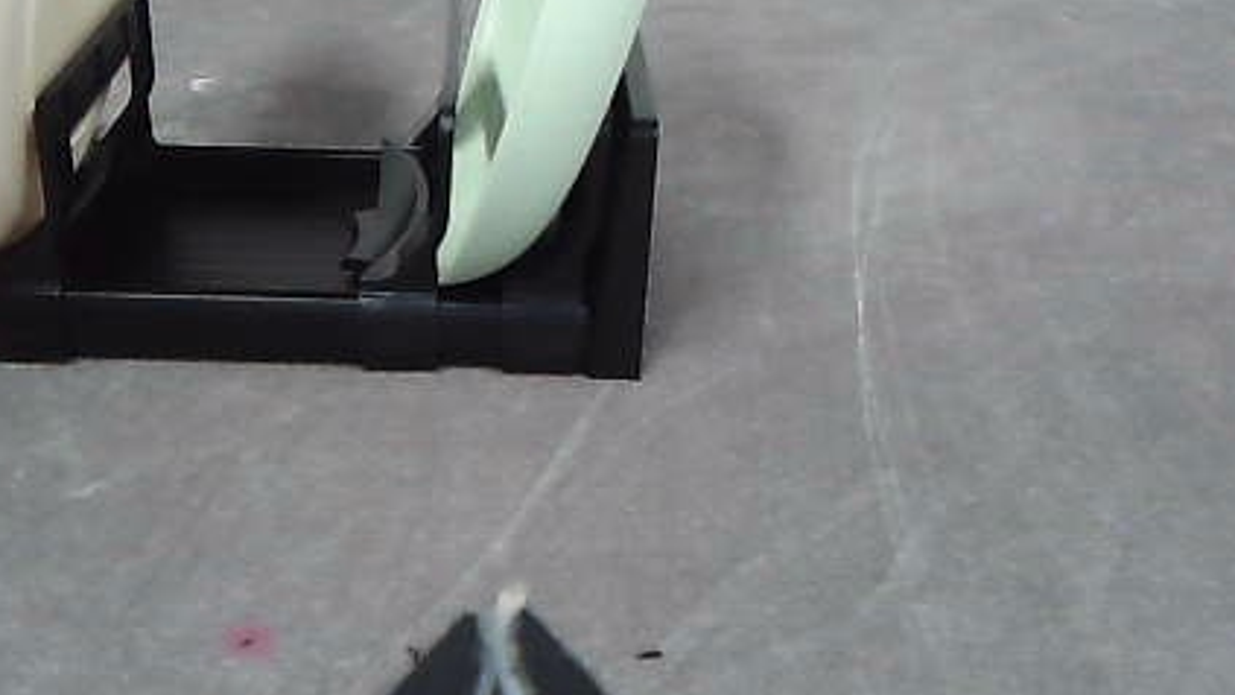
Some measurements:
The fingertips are 4.6 inches off the tabletop.
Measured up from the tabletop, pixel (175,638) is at 0.0 inches.
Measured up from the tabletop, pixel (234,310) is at 0.6 inches.
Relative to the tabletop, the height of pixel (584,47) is 4.3 inches.
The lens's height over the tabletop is 8.4 inches.
